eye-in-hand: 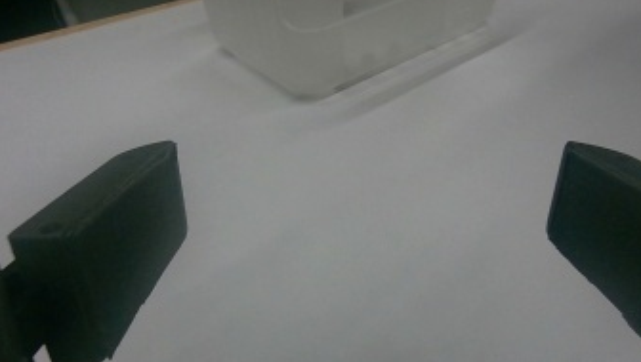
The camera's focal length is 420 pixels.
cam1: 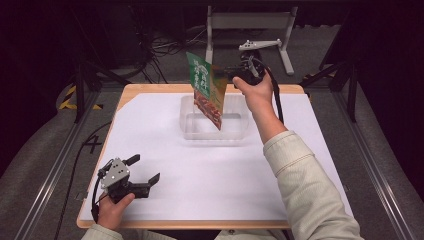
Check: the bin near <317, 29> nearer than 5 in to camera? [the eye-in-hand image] No.
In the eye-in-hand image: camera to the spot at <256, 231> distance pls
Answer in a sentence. Its depth is about 7.5 in.
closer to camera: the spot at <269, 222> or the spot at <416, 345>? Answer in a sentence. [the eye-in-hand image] The spot at <416, 345> is closer.
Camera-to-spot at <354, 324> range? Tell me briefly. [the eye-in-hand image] 6.1 in from the camera.
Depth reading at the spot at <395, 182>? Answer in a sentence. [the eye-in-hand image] It's about 8.5 in away.
